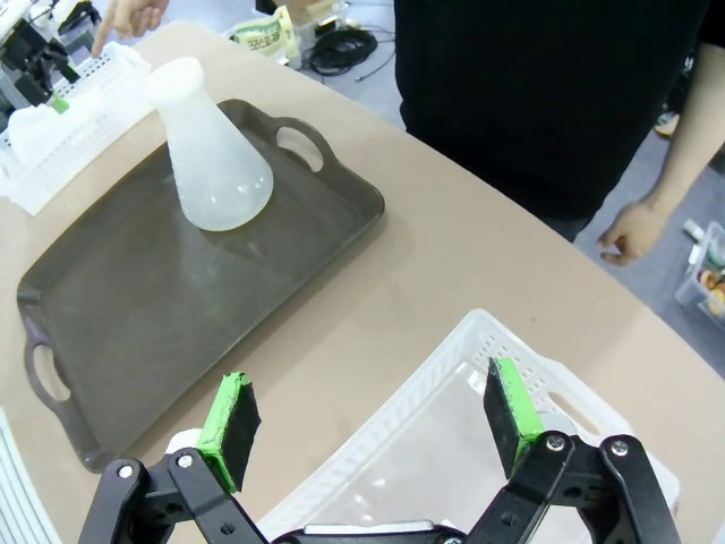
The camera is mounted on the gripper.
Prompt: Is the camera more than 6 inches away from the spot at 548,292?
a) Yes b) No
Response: a)

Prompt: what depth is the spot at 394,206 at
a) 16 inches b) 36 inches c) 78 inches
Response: a)

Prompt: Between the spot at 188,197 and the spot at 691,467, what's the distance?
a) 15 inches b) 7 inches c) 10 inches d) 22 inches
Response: d)

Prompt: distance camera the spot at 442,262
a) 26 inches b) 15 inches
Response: b)

